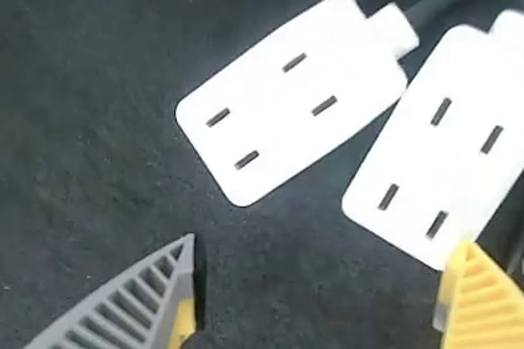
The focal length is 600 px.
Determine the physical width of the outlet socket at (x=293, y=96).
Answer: I'd say 2.9 centimeters.
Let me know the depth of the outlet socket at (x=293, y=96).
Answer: It's about 13.3 centimeters away.
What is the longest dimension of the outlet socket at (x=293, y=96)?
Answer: close to 5.4 centimeters
